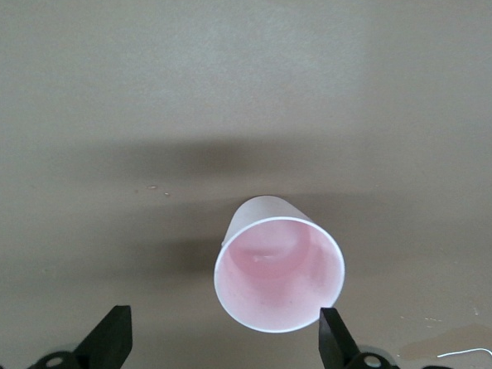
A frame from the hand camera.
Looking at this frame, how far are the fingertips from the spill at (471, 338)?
approximately 28.4 cm
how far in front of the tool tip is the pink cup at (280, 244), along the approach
approximately 10.0 cm
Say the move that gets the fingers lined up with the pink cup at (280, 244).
right by 3.7 cm and up by 1.2 cm
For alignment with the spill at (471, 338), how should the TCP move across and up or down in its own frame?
right by 22.9 cm and down by 9.2 cm
